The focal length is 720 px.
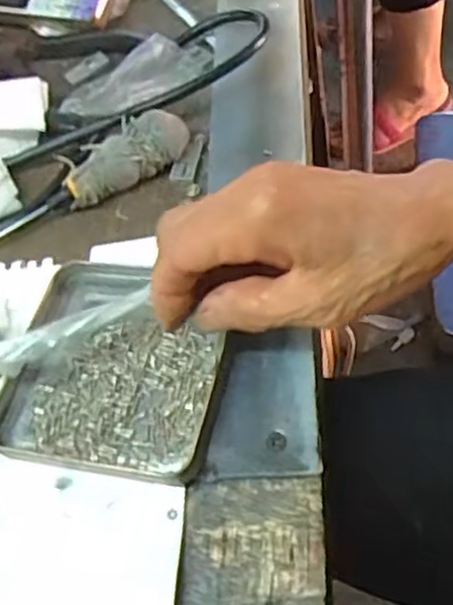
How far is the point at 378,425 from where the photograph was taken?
35.1 centimetres

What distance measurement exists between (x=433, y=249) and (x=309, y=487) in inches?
4.18

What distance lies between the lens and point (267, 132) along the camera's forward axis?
390 millimetres

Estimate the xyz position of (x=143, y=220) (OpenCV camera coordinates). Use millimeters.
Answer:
(-43, -43, 376)

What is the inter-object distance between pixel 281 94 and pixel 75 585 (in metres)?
0.272

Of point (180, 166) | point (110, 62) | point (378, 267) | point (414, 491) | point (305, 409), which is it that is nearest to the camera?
point (378, 267)

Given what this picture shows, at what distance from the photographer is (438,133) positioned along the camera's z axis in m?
1.114

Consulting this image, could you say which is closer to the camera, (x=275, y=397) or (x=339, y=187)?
(x=339, y=187)

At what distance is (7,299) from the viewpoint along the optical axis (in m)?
0.364

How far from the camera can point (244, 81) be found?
413mm

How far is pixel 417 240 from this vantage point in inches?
9.70

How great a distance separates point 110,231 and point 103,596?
0.175 meters

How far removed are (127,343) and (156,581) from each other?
102 mm

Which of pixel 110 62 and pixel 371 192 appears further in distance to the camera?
pixel 110 62

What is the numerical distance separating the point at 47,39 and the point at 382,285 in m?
0.320

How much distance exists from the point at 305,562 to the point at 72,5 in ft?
1.225

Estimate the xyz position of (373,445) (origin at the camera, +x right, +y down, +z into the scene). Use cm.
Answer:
(7.2, 7.0, 35.0)

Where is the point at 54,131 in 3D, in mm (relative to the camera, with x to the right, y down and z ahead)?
(-99, -99, 417)

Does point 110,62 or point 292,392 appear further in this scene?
point 110,62

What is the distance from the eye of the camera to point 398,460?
1.143ft

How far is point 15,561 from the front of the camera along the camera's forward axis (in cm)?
29.4

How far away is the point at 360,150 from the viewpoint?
0.874 m

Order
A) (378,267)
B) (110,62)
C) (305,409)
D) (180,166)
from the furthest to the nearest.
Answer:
(110,62), (180,166), (305,409), (378,267)
